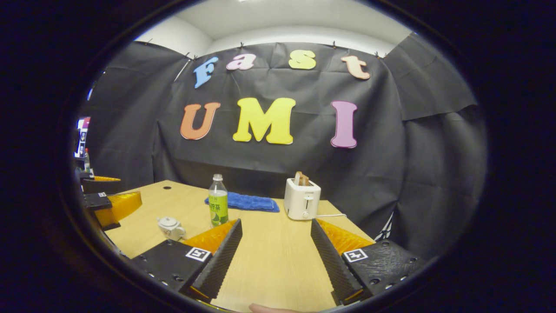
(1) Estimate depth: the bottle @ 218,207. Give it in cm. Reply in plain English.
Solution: In this image, the depth of the bottle @ 218,207 is roughly 38.0 cm.
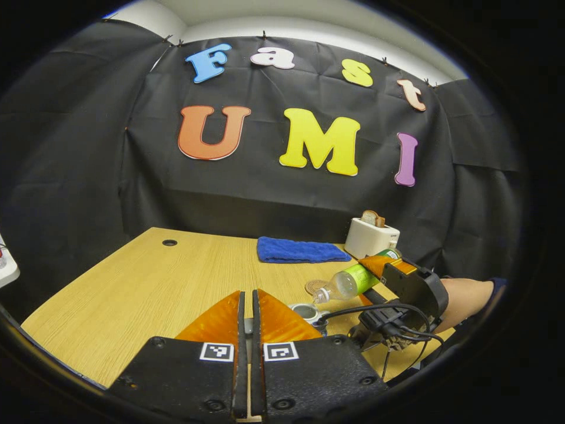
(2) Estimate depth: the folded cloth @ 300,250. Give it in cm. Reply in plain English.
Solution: In this image, the depth of the folded cloth @ 300,250 is roughly 61.6 cm.
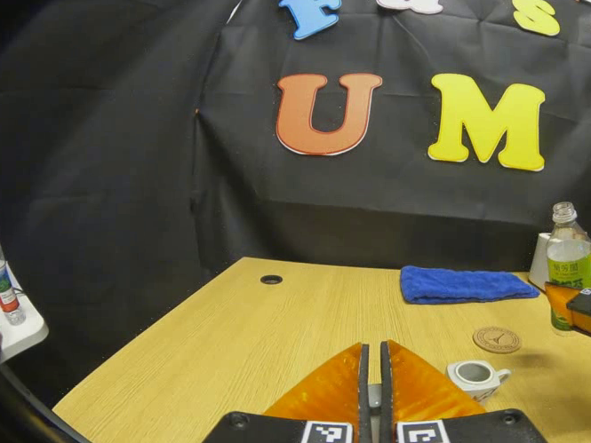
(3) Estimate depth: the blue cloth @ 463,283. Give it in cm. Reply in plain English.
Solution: In this image, the depth of the blue cloth @ 463,283 is roughly 52.4 cm.
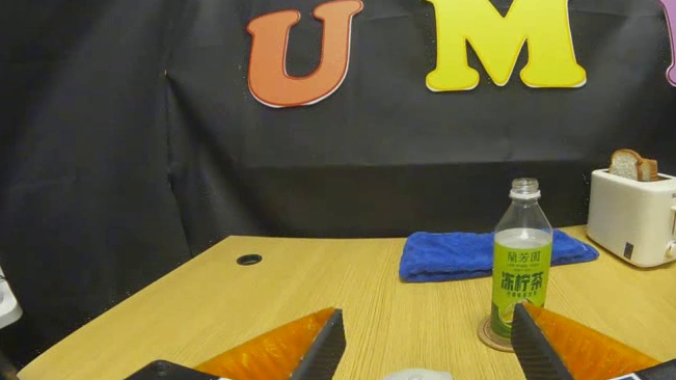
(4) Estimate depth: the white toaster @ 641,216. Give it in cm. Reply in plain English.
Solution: In this image, the depth of the white toaster @ 641,216 is roughly 32.9 cm.
